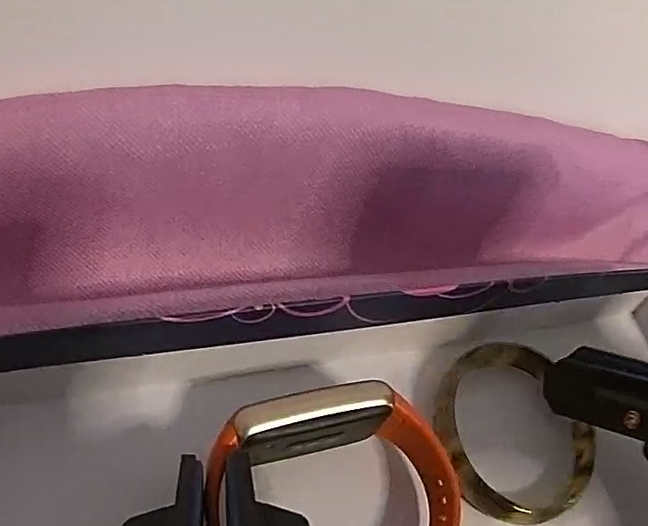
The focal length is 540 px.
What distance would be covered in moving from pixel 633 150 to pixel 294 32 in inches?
7.87

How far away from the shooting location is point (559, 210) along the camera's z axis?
0.252 meters

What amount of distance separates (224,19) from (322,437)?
0.456 ft

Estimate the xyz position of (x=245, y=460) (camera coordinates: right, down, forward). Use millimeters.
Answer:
(-16, 42, 110)

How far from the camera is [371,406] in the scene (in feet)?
0.433

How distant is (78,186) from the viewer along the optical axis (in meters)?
0.171

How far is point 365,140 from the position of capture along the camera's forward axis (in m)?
0.201

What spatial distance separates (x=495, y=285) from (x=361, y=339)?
0.157 feet

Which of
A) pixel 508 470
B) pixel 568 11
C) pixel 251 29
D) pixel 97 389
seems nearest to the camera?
pixel 97 389

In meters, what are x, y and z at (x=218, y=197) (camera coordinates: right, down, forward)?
(-0.038, -0.024, 0.194)

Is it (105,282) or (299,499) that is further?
(105,282)

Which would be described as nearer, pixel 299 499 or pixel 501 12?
pixel 299 499

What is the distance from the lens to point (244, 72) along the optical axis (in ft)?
0.616

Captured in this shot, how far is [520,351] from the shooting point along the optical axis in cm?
17.8

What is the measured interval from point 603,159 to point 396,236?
12.6cm

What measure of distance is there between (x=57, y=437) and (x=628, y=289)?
0.220 metres

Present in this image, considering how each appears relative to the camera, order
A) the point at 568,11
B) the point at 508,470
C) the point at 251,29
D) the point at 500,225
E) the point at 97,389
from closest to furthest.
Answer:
the point at 97,389, the point at 508,470, the point at 251,29, the point at 568,11, the point at 500,225

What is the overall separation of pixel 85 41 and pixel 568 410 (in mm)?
201

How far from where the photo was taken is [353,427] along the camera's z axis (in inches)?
5.32

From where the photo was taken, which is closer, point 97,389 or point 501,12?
point 97,389

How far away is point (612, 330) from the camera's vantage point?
0.211 metres

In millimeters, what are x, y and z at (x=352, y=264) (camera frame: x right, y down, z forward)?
(12, 1, 235)

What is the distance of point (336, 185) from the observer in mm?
207
